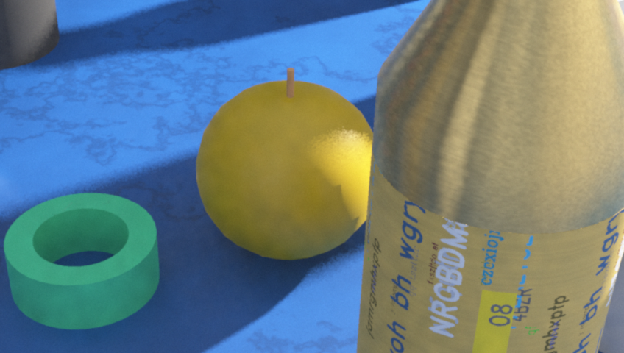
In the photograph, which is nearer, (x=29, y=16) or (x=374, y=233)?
(x=374, y=233)

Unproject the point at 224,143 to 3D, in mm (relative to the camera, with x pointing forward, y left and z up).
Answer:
(349, 29, 11)

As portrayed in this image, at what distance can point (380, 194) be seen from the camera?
9.63 inches

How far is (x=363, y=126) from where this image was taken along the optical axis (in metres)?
0.360

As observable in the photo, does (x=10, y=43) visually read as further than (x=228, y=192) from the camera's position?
Yes

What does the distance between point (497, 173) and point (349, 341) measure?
14.1 centimetres

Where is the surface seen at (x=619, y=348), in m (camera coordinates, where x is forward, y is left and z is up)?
(0.339, -0.099, -0.056)

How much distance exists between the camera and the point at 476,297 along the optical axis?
0.236 metres

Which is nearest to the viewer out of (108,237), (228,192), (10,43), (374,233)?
(374,233)

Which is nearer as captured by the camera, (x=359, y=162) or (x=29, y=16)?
(x=359, y=162)

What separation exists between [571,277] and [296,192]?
124 millimetres

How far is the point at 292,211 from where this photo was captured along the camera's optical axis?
0.343m

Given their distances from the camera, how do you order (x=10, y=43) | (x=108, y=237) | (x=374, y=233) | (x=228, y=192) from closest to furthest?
(x=374, y=233) → (x=228, y=192) → (x=108, y=237) → (x=10, y=43)

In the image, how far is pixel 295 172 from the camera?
0.340 m

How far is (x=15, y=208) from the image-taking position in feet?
1.305

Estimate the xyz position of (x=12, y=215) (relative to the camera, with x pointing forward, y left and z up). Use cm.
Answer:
(39.4, 11.3, -1.5)

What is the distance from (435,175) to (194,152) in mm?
222

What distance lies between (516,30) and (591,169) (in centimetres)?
3.3

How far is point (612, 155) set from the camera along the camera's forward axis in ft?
0.717

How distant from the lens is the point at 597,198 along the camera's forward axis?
224 mm

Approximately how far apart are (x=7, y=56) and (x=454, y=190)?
1.037 ft

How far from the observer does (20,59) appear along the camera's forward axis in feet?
1.599

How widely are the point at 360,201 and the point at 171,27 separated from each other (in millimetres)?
210
